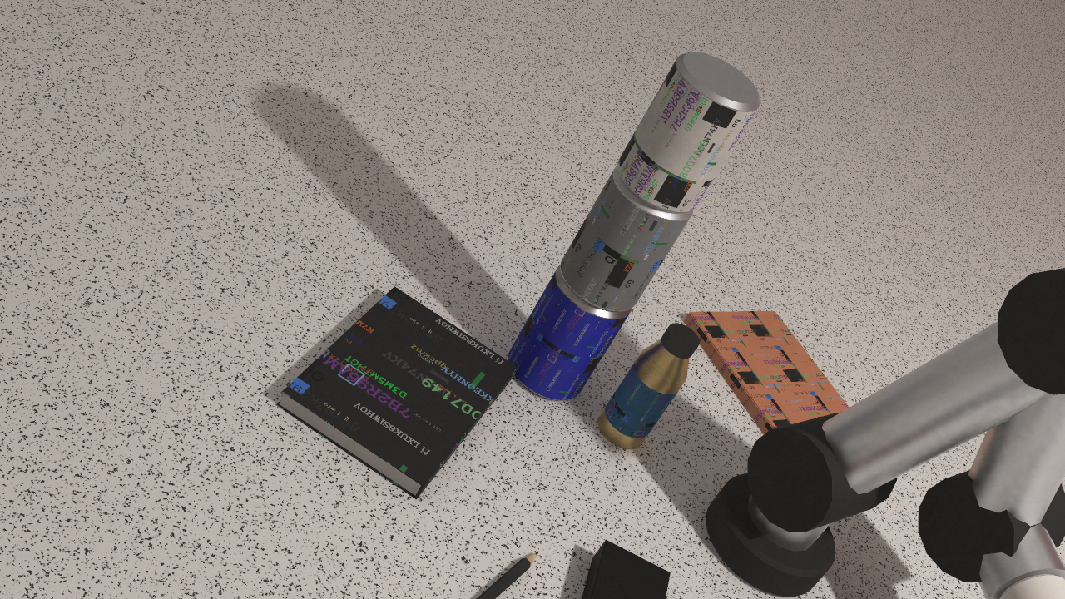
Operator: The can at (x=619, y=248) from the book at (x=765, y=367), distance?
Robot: 13.2 in
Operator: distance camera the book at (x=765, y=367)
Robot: 53.7 in
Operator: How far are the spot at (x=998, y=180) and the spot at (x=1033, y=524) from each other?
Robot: 44.1 in
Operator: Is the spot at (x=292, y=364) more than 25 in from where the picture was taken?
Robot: yes
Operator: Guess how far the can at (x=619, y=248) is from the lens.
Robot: 43.1 in
